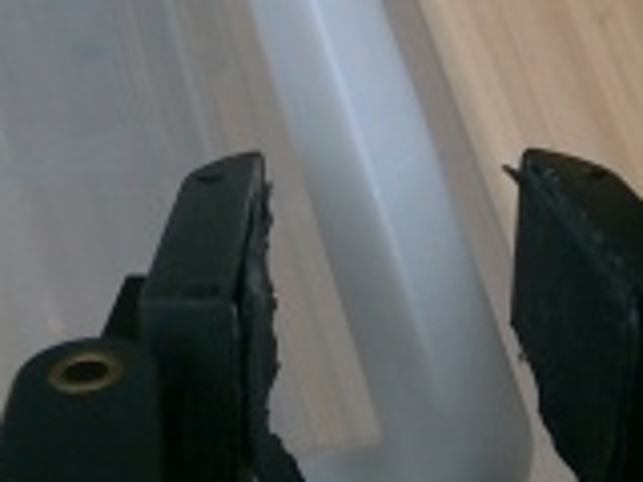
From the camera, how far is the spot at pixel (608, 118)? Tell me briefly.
Approximately 396 mm.
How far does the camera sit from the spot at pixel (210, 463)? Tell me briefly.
77 mm from the camera.
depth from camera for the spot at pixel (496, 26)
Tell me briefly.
The camera is 399 mm from the spot at pixel (496, 26).
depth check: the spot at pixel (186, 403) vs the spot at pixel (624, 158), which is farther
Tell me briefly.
The spot at pixel (624, 158) is deeper.
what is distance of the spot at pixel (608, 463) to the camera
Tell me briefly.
Close to 77 mm.
